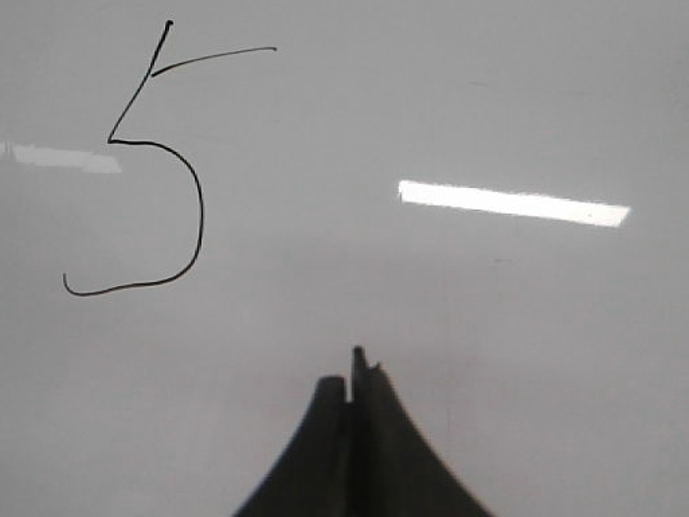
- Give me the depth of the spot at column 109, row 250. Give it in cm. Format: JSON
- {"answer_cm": 41.6}
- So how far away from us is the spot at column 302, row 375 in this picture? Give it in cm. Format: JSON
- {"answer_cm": 39.9}
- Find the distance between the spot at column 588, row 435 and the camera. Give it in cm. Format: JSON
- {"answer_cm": 37.4}
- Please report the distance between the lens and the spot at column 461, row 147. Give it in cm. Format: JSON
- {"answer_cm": 38.0}
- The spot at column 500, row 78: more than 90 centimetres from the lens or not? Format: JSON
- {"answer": false}
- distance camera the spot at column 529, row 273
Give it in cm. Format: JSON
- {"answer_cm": 37.6}
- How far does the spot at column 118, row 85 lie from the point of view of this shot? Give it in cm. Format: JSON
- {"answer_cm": 41.1}
